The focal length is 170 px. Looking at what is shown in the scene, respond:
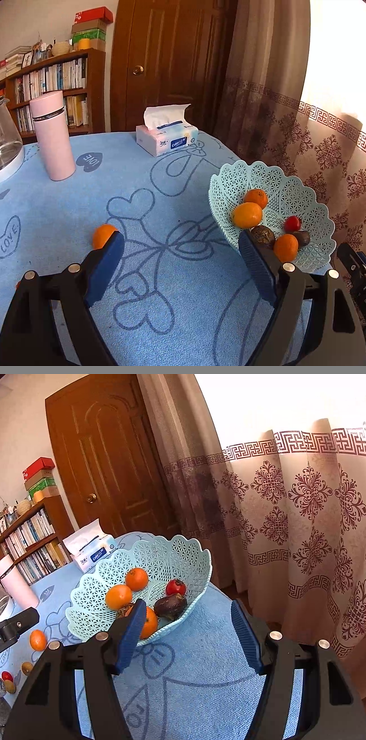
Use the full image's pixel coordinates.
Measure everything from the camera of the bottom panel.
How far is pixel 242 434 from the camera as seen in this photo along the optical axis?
422mm

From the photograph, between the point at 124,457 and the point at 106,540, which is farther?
the point at 124,457

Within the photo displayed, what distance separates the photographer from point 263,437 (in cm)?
40.6

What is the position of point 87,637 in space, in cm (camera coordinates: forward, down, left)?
(16.2, 9.3, 11.1)

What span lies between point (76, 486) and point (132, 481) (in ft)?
1.505

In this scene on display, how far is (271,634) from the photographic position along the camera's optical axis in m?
0.070

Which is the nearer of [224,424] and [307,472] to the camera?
[307,472]

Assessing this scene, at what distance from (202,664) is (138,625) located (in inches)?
3.61

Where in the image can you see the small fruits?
(26, 668)

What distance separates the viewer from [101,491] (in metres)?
1.139

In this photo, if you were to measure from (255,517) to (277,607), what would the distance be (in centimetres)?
45.1

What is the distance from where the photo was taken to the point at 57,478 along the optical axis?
99.7 cm

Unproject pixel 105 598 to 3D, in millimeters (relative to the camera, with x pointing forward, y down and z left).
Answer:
(239, 62, 117)

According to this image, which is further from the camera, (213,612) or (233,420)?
(233,420)

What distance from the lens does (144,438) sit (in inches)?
41.03

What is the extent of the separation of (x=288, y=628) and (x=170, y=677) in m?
0.564

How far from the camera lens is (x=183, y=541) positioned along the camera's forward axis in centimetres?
27.7

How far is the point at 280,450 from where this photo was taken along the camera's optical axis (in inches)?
10.82
